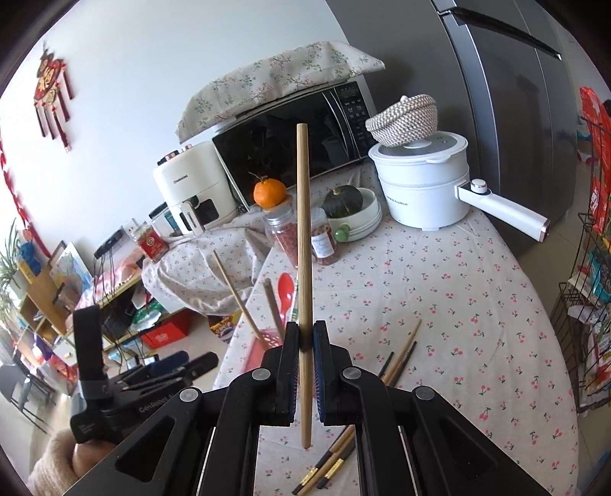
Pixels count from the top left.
Can you tell if the spot at (148, 153) is closer to the camera than the spot at (257, 420)? True or false?
False.
How far off is the spot at (268, 218) from whoever took this picture in meters?
Around 0.48 m.
For my depth test, please say which of the spot at (293, 173) and the spot at (199, 301) is the farther object.
The spot at (199, 301).
Find the real distance, not the image one, between the spot at (268, 218) and the spot at (199, 301). Answer in meters.
Around 0.49 m.
Which is closest to the camera between the spot at (257, 231) and the spot at (354, 294)?
The spot at (354, 294).
How much is the distance from the spot at (293, 173) to the spot at (257, 420) in meters?
Around 0.66 m.
